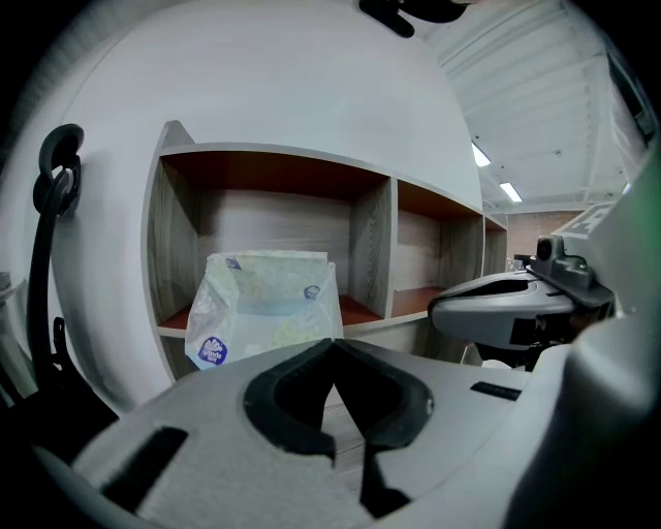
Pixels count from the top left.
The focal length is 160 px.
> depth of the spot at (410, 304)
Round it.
28 centimetres.
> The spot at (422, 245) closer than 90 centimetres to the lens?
Yes.
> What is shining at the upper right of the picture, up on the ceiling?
Ceiling lights
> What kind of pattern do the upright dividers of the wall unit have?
They have a greyish wood-grain pattern.
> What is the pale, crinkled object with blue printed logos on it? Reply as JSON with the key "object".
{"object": "plastic bag"}
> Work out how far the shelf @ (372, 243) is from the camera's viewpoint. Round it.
24 centimetres.
